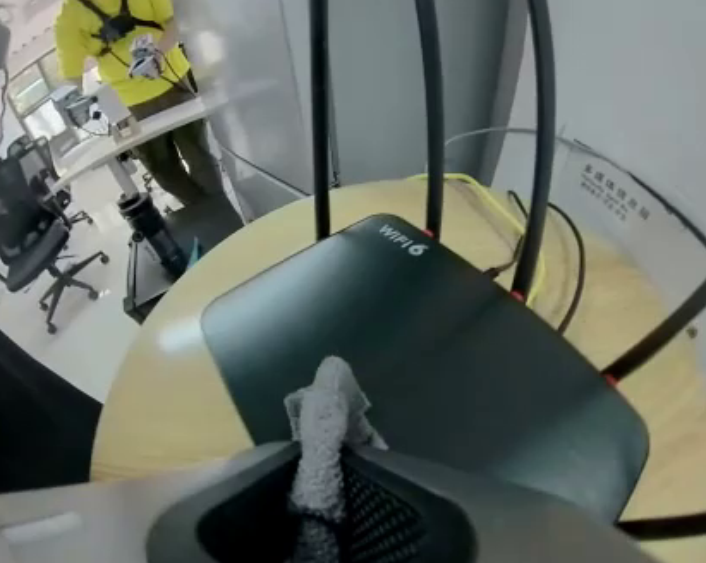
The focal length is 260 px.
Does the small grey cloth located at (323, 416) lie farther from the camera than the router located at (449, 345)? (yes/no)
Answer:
no
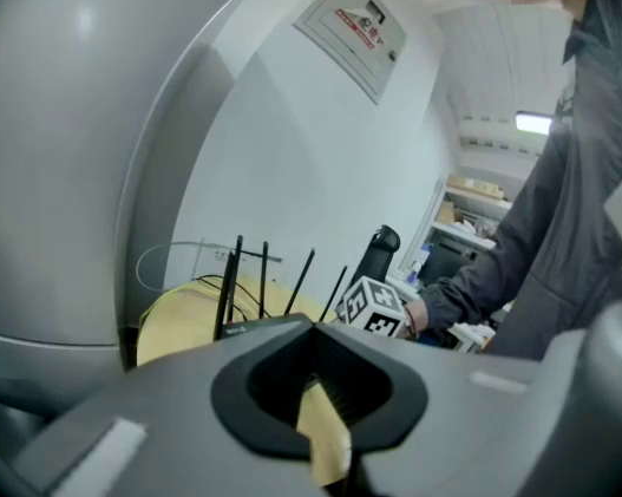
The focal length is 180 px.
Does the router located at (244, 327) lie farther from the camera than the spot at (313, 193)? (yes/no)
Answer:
no
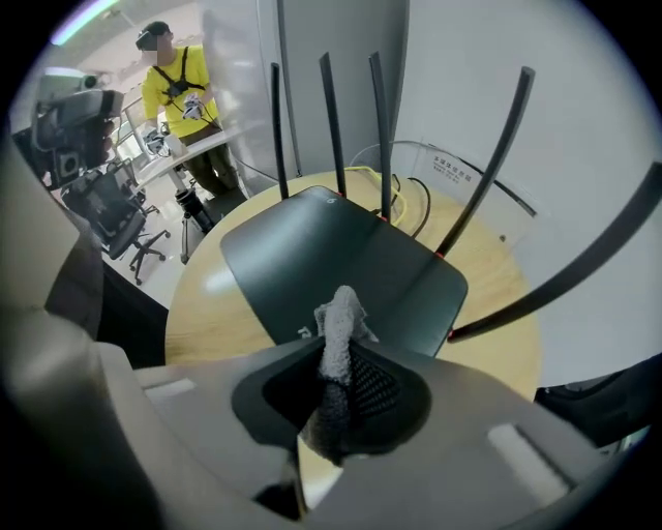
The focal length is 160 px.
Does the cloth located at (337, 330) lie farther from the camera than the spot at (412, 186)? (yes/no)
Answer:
no
